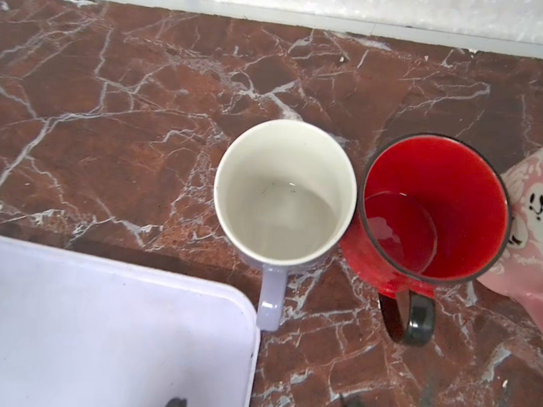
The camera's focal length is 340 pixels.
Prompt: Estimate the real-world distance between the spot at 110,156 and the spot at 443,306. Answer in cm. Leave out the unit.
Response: 30.7

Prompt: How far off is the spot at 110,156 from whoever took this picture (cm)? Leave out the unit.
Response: 31.1

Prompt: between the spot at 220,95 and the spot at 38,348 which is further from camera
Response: spot at 220,95

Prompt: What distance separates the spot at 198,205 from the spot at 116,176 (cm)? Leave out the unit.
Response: 8.0

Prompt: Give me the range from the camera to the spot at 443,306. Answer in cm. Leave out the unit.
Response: 27.3

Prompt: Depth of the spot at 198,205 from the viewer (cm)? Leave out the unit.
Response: 29.7

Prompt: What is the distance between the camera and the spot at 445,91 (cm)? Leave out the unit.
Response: 33.0

